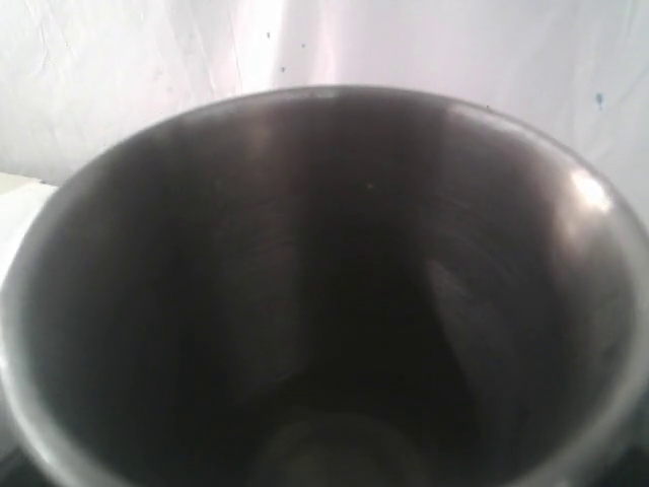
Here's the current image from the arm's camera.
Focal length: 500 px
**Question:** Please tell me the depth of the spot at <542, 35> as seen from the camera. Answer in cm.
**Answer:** 42.4

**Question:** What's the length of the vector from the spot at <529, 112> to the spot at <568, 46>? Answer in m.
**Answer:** 0.063

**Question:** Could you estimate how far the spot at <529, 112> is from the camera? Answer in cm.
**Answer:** 45.7

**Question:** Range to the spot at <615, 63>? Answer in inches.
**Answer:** 15.9

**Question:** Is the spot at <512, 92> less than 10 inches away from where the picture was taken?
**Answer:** no

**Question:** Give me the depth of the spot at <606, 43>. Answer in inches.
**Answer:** 15.8

